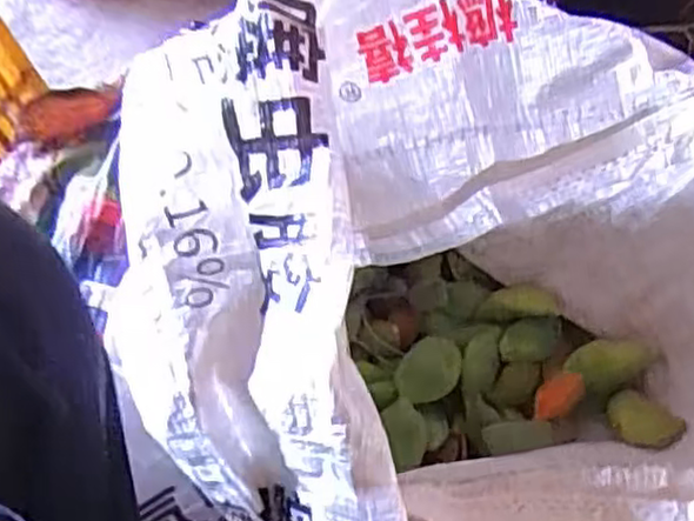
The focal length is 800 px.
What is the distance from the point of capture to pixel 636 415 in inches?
21.45

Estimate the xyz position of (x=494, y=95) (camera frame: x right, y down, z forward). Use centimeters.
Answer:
(9.0, -9.8, 48.9)

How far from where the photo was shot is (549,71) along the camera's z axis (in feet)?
1.539

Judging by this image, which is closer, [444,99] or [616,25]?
[616,25]

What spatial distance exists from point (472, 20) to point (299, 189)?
150 millimetres

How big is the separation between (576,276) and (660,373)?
103 millimetres

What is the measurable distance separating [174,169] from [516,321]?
306 millimetres

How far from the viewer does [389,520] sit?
35.1 centimetres

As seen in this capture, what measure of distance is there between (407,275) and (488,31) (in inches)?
9.52

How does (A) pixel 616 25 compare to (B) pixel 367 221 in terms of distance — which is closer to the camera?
(A) pixel 616 25

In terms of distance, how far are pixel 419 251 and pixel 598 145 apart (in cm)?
13.6

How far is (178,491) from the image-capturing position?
565 millimetres

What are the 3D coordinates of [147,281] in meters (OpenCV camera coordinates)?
(-0.141, 0.019, 0.629)

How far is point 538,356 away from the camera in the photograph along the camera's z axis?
611 mm

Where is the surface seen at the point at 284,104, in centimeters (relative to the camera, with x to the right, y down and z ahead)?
(-2.7, -7.5, 42.0)

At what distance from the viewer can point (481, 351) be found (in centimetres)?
61.7

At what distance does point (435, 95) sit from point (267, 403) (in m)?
0.218

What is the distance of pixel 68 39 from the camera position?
1175 mm

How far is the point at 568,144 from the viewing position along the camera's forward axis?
472mm

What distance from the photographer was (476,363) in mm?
615
